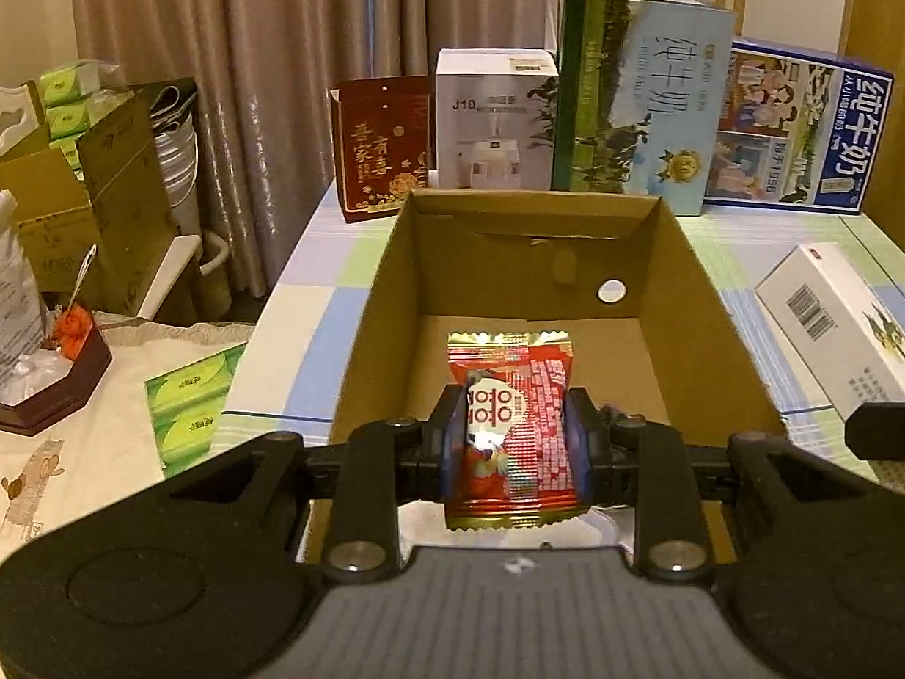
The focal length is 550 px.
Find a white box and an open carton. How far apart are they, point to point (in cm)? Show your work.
White box: pixel (497, 127), depth: about 60.0 cm
Open carton: pixel (694, 271), depth: about 36.8 cm
Gap in the image plane: about 21.6 cm
Depth gap = 60.0 - 36.8 = 23.2 cm
Total distance = sqrt(gap in the image plane^2 + depth gap^2) = sqrt(21.6^2 + 23.2^2) = 31.7 cm
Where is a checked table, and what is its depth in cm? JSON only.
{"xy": [746, 264], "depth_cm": 60.4}
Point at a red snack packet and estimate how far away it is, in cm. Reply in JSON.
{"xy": [513, 423], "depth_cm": 14.8}
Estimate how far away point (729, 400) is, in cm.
29.8
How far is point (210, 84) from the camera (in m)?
1.332
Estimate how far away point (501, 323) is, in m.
0.499
